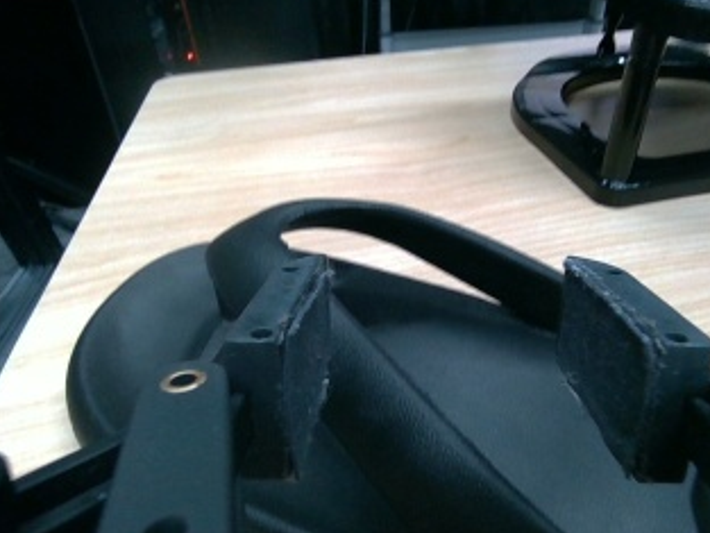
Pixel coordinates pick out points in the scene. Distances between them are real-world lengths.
Calculate the distance from the point at (21, 427) to the point at (273, 196). No need to be exact.
17 cm

Calculate the distance from the point at (525, 343) to the point at (305, 141). No need to be exact.
25 cm

Calculate the distance from the point at (461, 121) to the point at (311, 166). No need to be exact.
13 cm

Is the gap between the camera and the point at (461, 121) smaller than 70 cm? Return a boolean.
true

Say the depth of the point at (525, 343). No need to be exact.
19 cm

the depth at the point at (305, 141)? No need to be exact.
37 cm

